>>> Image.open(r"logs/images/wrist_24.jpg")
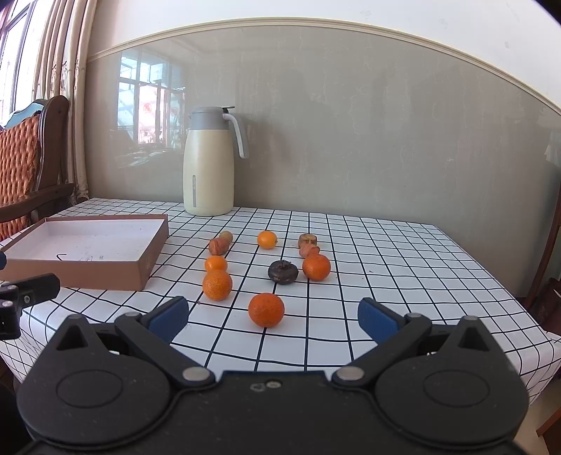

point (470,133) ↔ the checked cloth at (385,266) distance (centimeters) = 55.6
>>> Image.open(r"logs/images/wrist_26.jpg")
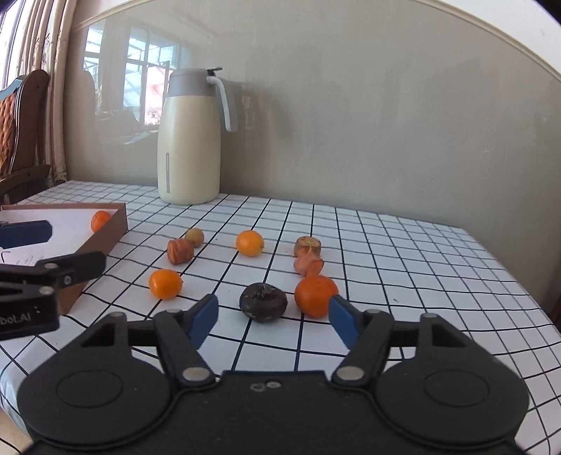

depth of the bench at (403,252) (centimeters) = 38.2
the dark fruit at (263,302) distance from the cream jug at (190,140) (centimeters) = 35.2
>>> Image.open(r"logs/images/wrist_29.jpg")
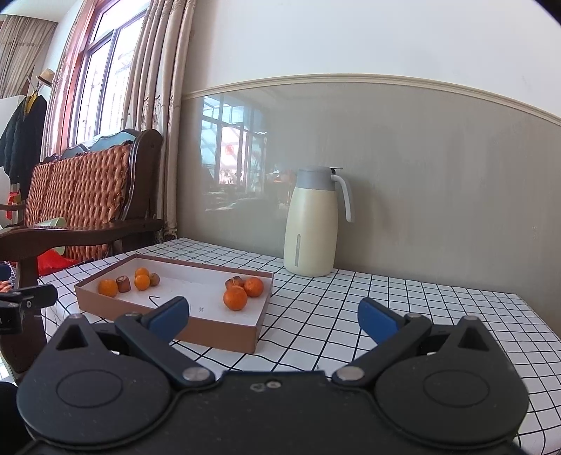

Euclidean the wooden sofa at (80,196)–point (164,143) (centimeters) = 48.5
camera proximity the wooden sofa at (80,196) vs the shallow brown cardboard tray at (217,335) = shallow brown cardboard tray
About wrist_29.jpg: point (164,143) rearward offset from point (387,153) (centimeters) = 23.9
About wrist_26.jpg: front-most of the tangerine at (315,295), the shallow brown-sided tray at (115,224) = tangerine
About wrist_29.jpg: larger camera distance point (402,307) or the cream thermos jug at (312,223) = cream thermos jug at (312,223)
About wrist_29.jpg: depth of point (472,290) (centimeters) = 55.2
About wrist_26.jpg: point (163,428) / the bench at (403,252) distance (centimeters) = 41.3
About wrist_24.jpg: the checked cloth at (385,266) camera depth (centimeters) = 43.3
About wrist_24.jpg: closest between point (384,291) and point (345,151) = point (384,291)
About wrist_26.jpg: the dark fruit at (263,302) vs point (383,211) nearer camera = dark fruit at (263,302)
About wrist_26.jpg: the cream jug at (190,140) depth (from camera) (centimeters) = 44.2
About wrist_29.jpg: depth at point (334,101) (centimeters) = 66.9
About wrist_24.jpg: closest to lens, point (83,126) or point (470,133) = point (470,133)
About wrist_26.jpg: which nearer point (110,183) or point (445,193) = point (445,193)
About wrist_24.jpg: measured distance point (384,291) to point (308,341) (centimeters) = 16.1
